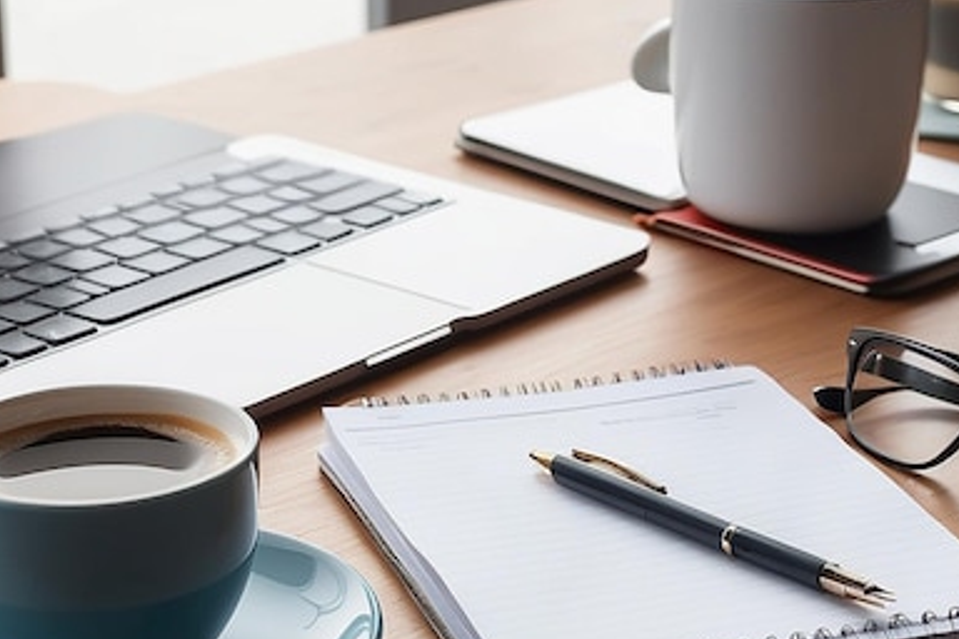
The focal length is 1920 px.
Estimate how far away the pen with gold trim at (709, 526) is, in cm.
72.6
